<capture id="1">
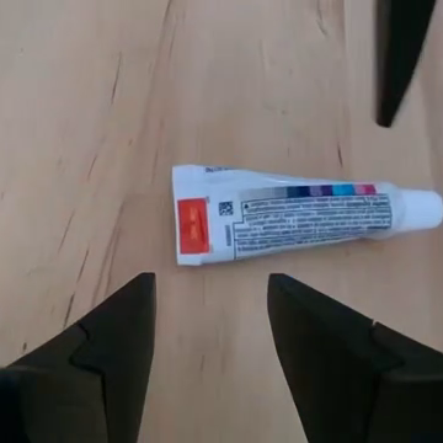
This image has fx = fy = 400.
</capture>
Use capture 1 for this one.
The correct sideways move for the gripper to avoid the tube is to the left.
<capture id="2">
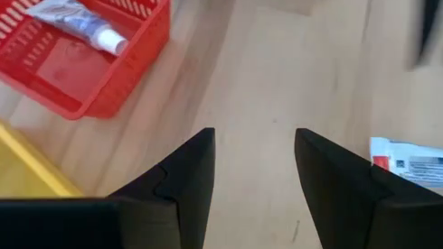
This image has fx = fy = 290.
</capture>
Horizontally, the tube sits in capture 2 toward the left.
